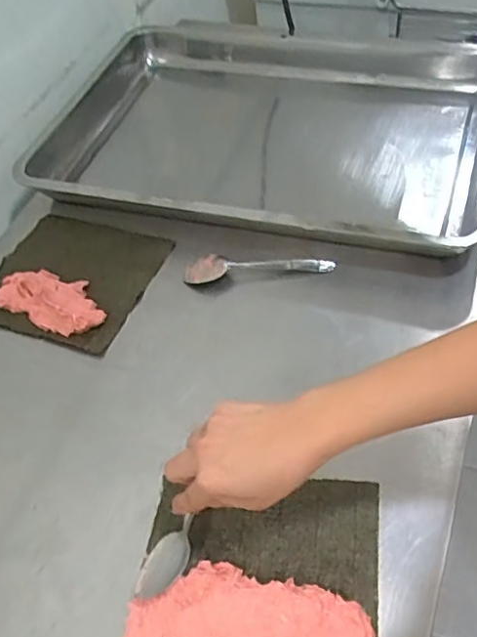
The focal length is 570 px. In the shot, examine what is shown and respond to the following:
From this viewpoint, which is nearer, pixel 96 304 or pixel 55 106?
pixel 96 304

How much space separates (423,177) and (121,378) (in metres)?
0.625

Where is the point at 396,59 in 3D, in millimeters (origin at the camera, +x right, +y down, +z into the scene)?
(230, -368, 858)

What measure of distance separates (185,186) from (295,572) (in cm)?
81.6

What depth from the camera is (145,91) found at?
101.2cm

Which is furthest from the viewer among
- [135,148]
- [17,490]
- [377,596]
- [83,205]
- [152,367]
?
[135,148]

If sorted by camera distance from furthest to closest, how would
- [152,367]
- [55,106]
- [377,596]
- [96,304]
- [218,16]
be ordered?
[218,16], [55,106], [96,304], [152,367], [377,596]

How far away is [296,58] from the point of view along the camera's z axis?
90.4cm

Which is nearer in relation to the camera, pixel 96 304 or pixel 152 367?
pixel 152 367

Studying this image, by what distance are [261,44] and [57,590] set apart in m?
0.813

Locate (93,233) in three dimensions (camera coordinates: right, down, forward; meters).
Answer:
(-0.178, -0.101, 0.748)

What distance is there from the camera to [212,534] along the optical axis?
47.8 centimetres

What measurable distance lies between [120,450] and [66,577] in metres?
0.121

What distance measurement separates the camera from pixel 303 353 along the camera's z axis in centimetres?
58.3

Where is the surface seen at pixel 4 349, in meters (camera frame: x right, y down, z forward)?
(-0.253, 0.037, 0.647)

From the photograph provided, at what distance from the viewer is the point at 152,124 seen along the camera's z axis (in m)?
1.051

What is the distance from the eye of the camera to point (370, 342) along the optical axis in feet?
1.906

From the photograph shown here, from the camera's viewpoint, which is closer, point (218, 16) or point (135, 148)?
point (135, 148)

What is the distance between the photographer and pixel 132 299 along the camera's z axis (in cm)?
66.9

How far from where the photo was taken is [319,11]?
45.64 inches

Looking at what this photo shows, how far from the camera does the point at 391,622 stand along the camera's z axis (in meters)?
0.413

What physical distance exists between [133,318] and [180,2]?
80.8 centimetres

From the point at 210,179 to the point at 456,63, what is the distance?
0.466 meters
